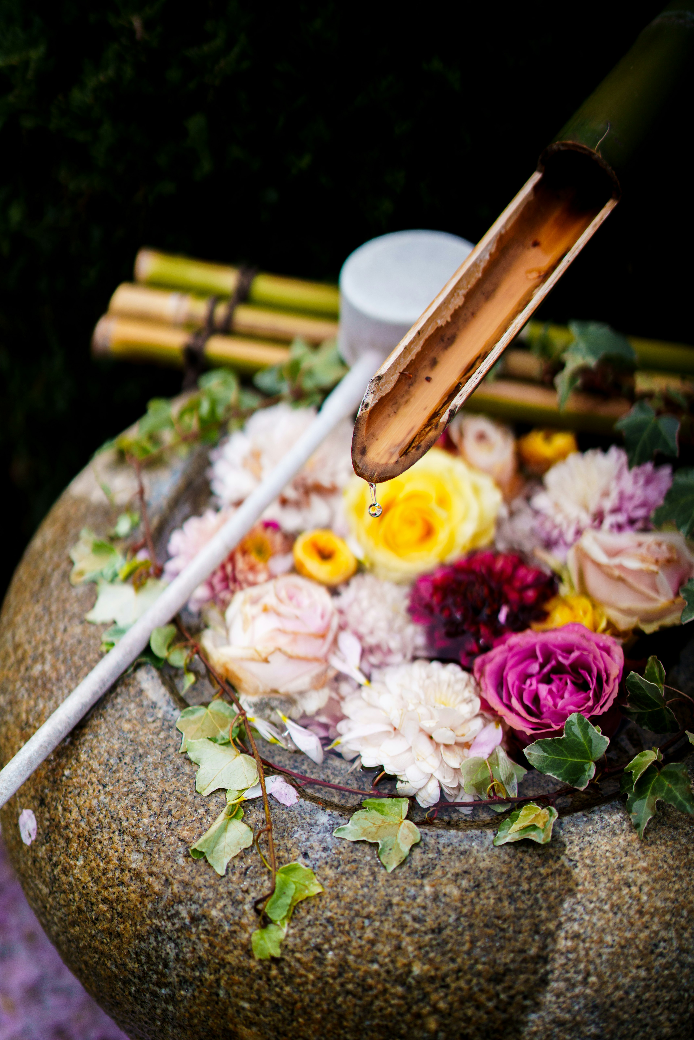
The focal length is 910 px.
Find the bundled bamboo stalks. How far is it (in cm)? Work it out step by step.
Location: (187, 312)
Edges: (100, 318), (335, 314)
Apparent size = sqrt((335 - 100)^2 + (318 - 314)^2) = 235 px
Real size ≈ 17.5 cm
Distance from the camera = focal length * real size / apparent size = 910 * 17.5 / 235 = 67.8 cm
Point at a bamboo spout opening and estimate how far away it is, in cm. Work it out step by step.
Location: (480, 311)
Edges: (358, 473), (598, 155)
Apparent size = sqrt((598 - 358)^2 + (473 - 155)^2) = 398 px
Real size ≈ 19.5 cm
Distance from the camera = focal length * real size / apparent size = 910 * 19.5 / 398 = 44.6 cm
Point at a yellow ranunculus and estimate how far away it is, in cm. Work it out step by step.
Location: (424, 515)
Edges: (357, 540), (498, 490)
Apparent size = sqrt((498 - 357)^2 + (540 - 490)^2) = 150 px
Real size ≈ 8.7 cm
Distance from the camera = focal length * real size / apparent size = 910 * 8.7 / 150 = 52.8 cm
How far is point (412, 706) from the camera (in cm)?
46.9
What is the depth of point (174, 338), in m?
0.671
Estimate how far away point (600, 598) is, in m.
0.510
